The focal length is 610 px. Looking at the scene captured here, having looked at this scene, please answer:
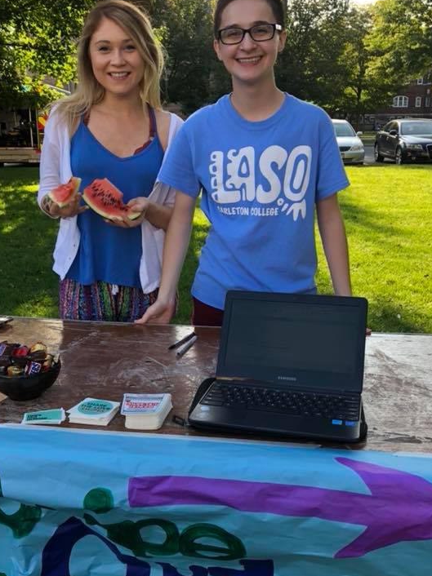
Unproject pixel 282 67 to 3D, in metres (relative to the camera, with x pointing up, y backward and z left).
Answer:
(13.60, -38.30, -4.12)

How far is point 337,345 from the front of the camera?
5.98 feet

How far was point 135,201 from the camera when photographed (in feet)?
8.36

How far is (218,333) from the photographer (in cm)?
251

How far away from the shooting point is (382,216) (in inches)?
416

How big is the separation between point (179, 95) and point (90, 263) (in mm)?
38912

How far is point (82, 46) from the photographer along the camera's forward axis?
2776 mm

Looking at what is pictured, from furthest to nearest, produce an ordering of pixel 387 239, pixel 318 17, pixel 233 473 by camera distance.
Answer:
pixel 318 17
pixel 387 239
pixel 233 473

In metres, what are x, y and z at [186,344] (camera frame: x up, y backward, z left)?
(-0.22, -2.38, 0.12)

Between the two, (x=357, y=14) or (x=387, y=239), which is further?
(x=357, y=14)

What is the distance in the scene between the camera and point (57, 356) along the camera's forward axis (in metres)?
2.01

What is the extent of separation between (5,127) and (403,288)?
18.9m

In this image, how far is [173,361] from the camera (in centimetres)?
223

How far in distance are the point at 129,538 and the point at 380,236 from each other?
26.4 ft

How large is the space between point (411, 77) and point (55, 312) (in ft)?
125

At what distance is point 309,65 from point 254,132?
39496mm

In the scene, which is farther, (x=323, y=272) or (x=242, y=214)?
(x=323, y=272)

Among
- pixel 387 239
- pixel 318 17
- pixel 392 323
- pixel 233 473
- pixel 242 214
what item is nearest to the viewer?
pixel 233 473

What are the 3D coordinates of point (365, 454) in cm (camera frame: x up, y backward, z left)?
(-45, -162, -40)

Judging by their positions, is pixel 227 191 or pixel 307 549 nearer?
pixel 307 549

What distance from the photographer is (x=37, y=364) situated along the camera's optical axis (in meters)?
1.90

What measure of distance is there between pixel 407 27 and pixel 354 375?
39891 mm

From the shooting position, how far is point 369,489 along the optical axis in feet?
5.05
